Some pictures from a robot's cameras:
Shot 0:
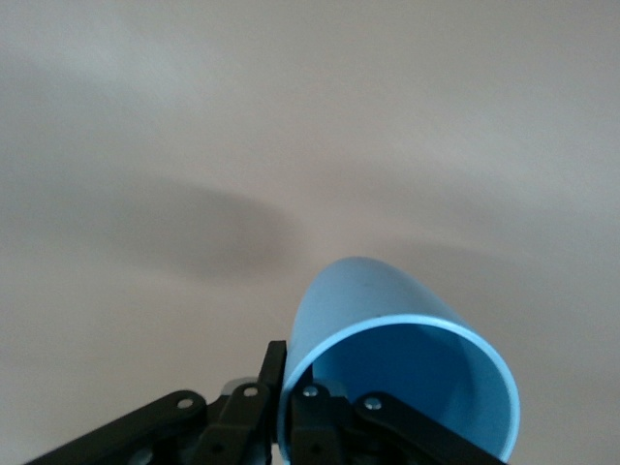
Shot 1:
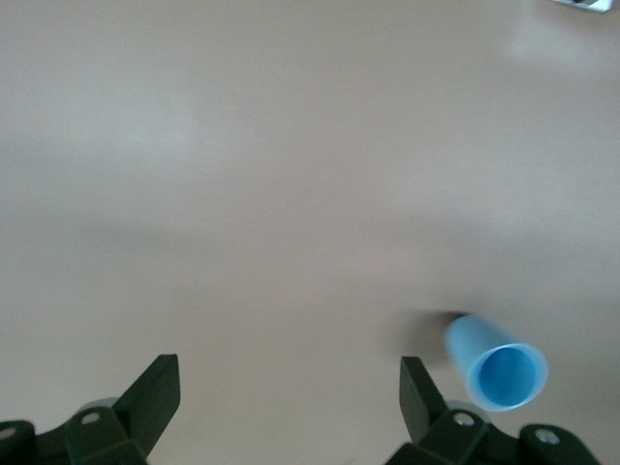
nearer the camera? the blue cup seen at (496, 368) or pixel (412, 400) pixel (412, 400)
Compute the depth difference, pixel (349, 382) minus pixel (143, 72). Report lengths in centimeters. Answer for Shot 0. -7.5
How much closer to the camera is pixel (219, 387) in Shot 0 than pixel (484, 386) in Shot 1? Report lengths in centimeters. 5.9
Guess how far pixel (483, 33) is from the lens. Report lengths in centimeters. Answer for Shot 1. 43.7
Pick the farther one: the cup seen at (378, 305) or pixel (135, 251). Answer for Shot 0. pixel (135, 251)
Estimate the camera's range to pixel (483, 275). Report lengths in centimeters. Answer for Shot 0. 32.6
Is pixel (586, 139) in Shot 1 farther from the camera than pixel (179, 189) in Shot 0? Yes.
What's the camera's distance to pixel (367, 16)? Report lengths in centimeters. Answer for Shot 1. 43.5
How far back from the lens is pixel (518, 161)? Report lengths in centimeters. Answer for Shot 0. 30.1
